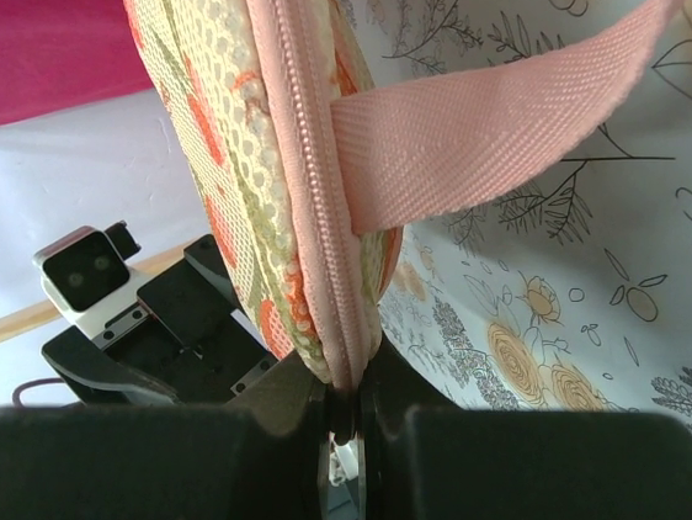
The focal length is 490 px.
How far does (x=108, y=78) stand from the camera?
0.626 metres

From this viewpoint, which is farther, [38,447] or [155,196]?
[155,196]

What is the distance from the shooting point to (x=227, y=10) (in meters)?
0.065

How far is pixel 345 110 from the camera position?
7.1 cm

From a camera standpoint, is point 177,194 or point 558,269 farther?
point 177,194

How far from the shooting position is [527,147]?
0.069 metres

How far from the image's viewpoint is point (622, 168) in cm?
10.7

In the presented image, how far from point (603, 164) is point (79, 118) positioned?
777 millimetres

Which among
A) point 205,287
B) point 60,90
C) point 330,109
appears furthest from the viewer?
point 60,90

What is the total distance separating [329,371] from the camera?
0.091m

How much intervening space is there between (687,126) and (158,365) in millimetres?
278

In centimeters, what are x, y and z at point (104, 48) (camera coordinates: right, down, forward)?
(-28.8, -25.1, 57.3)

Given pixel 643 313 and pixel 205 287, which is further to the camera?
pixel 205 287

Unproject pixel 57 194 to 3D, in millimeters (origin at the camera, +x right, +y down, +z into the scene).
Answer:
(-442, -101, 739)

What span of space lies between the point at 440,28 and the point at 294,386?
0.405 feet

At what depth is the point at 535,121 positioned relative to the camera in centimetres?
6.8

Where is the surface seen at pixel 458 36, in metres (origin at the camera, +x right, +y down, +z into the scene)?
(0.034, -0.068, 0.146)

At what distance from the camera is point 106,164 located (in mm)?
743

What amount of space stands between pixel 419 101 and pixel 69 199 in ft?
2.645

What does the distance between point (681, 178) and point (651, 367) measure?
0.186ft

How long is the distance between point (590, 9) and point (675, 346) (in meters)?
0.080

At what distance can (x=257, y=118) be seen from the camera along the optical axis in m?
0.068

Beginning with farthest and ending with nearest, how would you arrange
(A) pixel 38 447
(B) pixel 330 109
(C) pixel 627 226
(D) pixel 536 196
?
(D) pixel 536 196, (C) pixel 627 226, (B) pixel 330 109, (A) pixel 38 447
